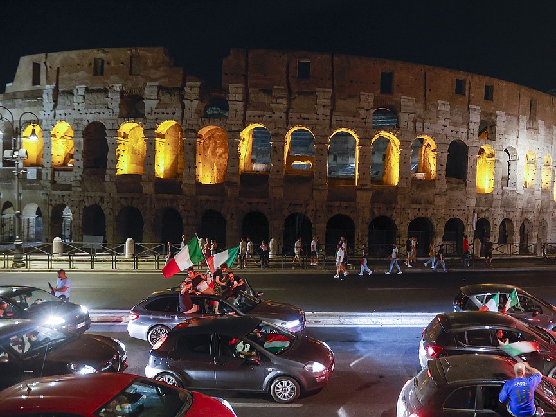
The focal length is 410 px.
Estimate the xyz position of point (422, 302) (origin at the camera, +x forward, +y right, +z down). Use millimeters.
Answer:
(14817, 5135, 3358)

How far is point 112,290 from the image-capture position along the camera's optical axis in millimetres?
16545

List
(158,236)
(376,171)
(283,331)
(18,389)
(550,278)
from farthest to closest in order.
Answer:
(376,171), (158,236), (550,278), (283,331), (18,389)

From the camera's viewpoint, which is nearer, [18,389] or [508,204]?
[18,389]

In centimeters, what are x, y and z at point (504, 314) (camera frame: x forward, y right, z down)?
(896, 485, 227)

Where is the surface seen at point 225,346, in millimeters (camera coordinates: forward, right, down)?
(7417, -950, 2487)

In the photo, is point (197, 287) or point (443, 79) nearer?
point (197, 287)

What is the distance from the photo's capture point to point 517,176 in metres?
32.2

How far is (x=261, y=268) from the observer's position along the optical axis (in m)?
22.2

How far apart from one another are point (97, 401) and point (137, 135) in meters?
27.5

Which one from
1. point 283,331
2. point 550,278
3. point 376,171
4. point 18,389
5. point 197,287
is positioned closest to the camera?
point 18,389

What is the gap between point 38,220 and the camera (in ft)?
115

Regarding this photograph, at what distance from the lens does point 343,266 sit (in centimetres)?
2051

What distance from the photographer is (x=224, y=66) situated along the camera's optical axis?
2669 centimetres

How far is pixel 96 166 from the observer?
2983 centimetres

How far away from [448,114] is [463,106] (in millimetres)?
1494

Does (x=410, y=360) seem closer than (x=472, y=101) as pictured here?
Yes

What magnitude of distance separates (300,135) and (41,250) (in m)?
21.0

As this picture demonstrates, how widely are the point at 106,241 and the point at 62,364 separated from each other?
22734mm

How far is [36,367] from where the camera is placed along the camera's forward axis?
706 cm

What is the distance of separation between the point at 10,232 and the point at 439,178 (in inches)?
1291

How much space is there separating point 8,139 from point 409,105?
1185 inches

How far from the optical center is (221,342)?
7446 mm
